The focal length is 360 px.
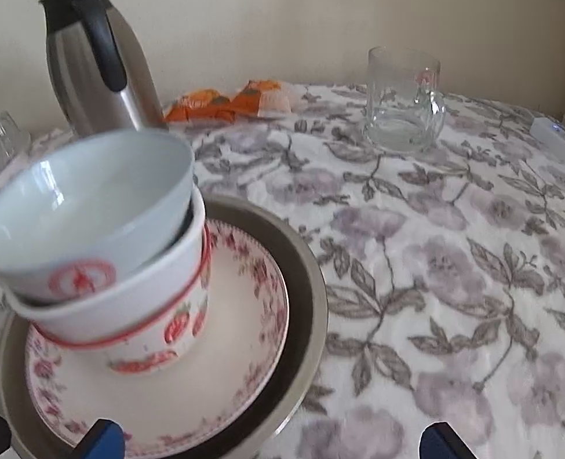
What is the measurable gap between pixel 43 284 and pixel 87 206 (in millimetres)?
74

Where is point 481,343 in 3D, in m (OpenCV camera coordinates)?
(0.150, 0.076, 0.225)

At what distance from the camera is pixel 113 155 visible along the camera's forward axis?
185 millimetres

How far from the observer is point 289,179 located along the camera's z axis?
0.375m

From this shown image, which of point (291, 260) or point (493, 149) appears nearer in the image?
point (291, 260)

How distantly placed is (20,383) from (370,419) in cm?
23.3

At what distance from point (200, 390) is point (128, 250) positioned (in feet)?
0.351

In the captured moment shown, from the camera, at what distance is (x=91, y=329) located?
13.3 cm

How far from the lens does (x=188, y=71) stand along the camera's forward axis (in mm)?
586

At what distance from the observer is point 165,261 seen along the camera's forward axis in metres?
0.139

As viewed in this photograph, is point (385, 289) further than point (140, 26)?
No

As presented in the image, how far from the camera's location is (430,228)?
0.309 metres

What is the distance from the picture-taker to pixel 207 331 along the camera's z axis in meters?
0.226

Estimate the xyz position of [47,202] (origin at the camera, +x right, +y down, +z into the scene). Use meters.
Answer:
(-0.126, -0.022, 0.165)

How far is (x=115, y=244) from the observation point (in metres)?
0.117

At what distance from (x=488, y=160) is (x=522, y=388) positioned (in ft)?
0.944

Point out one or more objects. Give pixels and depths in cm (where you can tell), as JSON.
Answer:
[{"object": "orange packet", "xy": [230, 98], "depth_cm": 48.1}, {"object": "empty glass mug", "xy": [404, 101]}, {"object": "steel thermos jug", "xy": [100, 65], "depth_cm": 31.9}, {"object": "floral tablecloth", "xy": [466, 316], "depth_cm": 24.3}]

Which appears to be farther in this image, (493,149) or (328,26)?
(328,26)
